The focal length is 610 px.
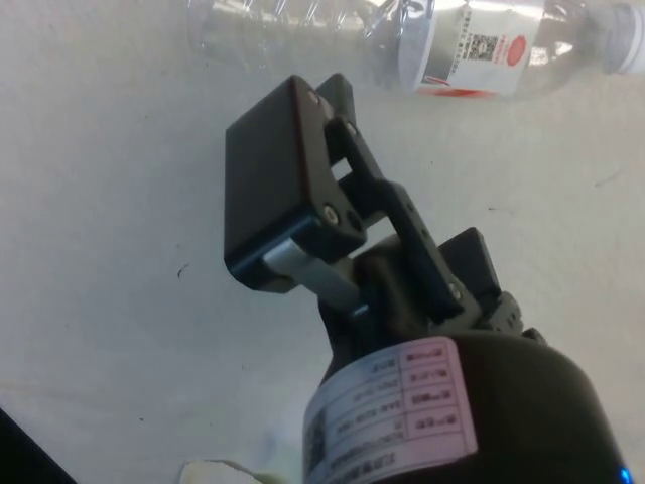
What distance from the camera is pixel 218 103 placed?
0.357 meters

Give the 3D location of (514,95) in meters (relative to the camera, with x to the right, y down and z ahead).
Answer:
(0.091, -0.075, 0.295)

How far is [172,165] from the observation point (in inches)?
15.26

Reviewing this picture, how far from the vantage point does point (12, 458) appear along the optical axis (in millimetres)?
611

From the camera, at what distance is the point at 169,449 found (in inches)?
24.85

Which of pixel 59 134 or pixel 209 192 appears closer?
pixel 59 134

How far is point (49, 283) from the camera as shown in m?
0.459

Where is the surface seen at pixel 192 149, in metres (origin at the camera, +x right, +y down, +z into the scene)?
(-0.081, -0.064, 0.379)

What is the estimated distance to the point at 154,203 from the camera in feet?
1.338

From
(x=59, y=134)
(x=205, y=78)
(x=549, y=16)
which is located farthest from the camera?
(x=59, y=134)

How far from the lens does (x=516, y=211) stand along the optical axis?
1.369 ft

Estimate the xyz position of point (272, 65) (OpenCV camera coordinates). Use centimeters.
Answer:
(-2.9, -10.4, 34.1)

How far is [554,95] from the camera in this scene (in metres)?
0.357

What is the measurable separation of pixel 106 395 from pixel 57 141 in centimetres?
27.6

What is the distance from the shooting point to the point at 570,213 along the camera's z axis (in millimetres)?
419

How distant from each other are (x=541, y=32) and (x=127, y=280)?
0.328 m

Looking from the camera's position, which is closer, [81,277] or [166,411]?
[81,277]

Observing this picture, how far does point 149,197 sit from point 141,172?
2.0cm

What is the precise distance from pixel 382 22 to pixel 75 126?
18.9 cm

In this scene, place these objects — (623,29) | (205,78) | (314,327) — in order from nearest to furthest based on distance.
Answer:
(623,29), (205,78), (314,327)

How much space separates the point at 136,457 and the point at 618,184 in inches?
20.52

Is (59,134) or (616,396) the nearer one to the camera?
(59,134)
